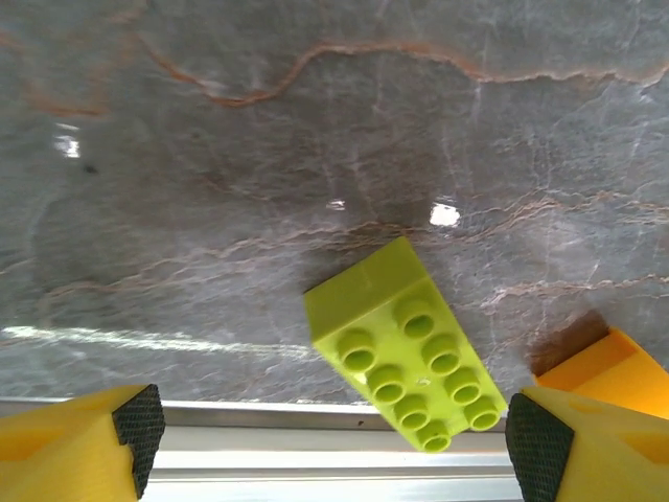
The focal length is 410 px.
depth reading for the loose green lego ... 10 centimetres
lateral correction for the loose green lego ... right
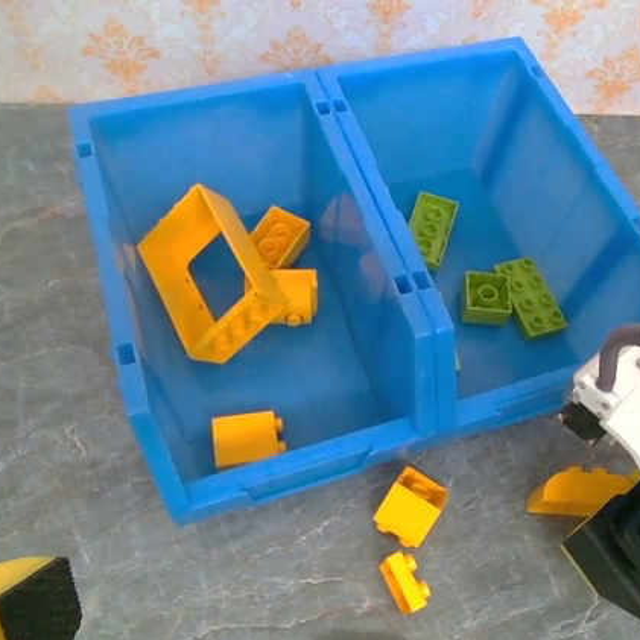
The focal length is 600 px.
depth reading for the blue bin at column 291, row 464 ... 32 centimetres
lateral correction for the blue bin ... left
